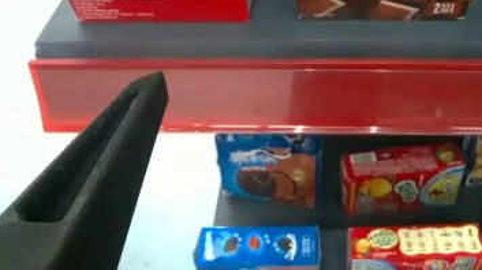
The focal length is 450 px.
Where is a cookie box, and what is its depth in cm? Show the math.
Pixel: (254, 261)
Edges: (196, 263), (318, 260)
Size in the image = √((318 − 196)² + (263 − 260)²) = 122 px
Real size ≈ 13.3 cm
Depth = focal length × real size ÷ size in the image = 450 × 13.3 ÷ 122 = 49.1 cm
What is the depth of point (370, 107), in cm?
23.9
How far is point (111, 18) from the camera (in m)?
0.240
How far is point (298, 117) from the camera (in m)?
0.244
